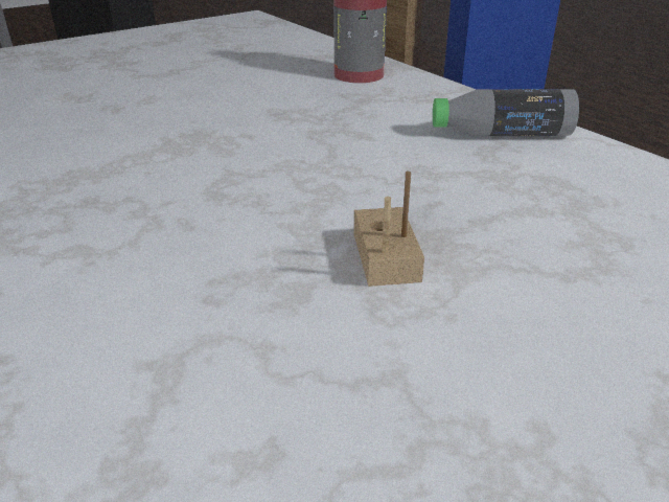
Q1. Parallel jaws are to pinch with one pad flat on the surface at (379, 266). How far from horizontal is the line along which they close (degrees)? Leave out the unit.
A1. 0

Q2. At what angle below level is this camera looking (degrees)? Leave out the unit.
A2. 33

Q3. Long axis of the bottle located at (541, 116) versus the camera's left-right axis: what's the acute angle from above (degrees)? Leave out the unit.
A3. 0

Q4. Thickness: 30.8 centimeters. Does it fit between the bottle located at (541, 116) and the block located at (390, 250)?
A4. nope

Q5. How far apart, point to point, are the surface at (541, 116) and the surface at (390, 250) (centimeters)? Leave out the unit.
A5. 29.8

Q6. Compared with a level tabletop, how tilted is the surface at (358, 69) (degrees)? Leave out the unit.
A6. 89

